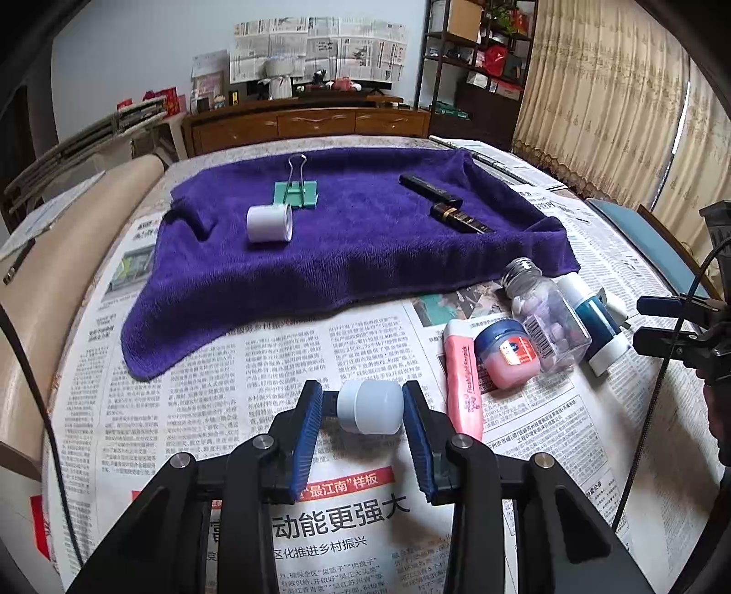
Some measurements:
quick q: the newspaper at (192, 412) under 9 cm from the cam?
no

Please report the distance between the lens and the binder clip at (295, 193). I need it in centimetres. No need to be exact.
24 cm

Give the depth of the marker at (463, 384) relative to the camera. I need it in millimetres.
133 mm

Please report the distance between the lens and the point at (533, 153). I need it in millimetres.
2008 mm

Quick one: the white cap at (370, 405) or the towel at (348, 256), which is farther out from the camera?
the towel

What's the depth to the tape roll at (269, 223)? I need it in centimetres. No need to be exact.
19 cm

